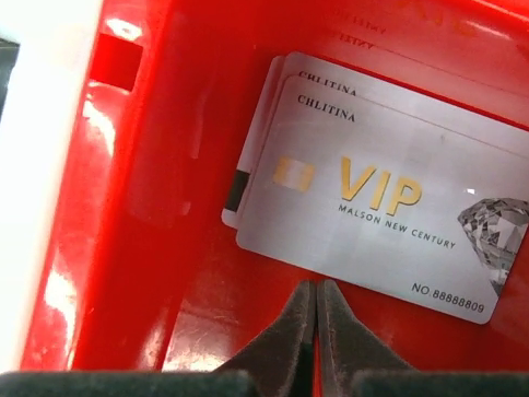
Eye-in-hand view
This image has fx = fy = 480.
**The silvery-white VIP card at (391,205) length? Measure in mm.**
85 mm.

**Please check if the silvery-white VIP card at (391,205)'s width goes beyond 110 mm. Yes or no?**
No.

